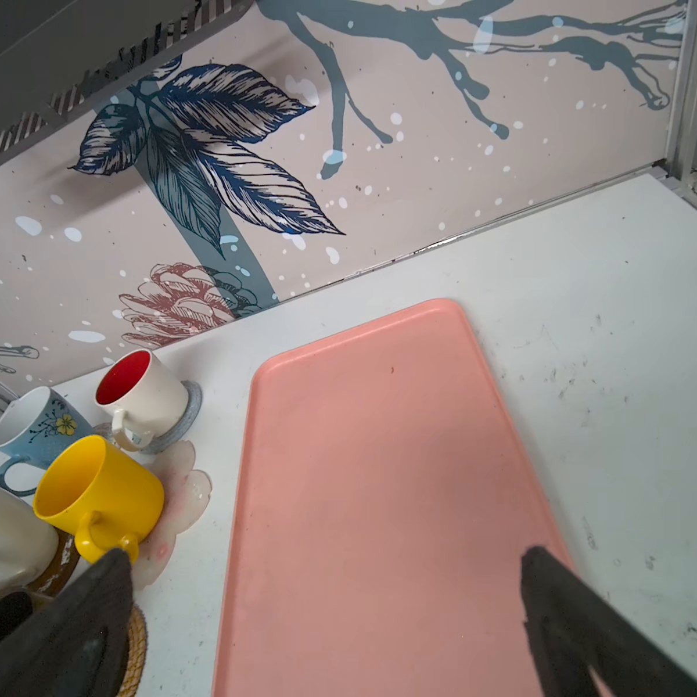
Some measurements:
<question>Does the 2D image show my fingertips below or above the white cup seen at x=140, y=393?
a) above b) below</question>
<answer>b</answer>
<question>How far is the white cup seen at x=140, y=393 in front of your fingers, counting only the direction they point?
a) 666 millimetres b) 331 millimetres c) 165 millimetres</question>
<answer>b</answer>
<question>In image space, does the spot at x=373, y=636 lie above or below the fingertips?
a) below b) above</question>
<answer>a</answer>
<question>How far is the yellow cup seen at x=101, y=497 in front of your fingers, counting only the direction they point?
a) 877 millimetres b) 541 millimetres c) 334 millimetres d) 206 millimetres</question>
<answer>d</answer>
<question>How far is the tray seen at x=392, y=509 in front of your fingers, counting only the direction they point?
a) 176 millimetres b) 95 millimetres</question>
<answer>a</answer>
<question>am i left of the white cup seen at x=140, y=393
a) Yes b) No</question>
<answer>b</answer>
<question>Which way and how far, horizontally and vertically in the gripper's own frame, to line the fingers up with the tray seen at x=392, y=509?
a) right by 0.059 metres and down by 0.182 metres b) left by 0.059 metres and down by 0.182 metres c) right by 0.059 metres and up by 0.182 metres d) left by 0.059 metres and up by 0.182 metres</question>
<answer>a</answer>
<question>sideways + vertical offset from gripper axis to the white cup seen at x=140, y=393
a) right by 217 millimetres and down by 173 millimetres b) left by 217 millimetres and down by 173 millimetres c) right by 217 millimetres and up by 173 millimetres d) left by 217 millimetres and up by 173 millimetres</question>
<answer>b</answer>
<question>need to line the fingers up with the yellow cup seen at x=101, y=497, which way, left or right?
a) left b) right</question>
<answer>a</answer>
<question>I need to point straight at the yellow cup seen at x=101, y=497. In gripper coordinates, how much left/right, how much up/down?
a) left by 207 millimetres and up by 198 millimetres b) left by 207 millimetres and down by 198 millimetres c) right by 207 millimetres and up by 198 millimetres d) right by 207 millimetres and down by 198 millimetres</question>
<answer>b</answer>
